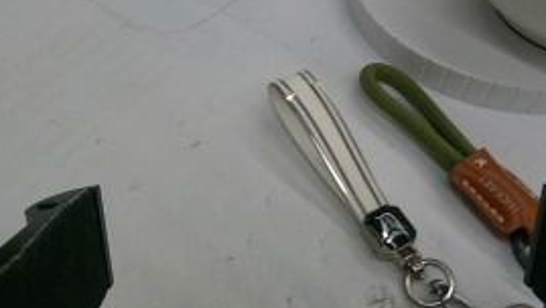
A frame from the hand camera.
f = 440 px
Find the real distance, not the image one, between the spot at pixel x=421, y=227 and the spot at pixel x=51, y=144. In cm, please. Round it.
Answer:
16
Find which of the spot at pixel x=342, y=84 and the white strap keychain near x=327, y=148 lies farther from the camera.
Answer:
spot at pixel x=342, y=84
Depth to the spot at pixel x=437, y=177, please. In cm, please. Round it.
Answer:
18
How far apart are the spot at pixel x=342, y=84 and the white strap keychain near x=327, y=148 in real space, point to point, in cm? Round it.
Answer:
5
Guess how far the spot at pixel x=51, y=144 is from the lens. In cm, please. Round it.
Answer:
20
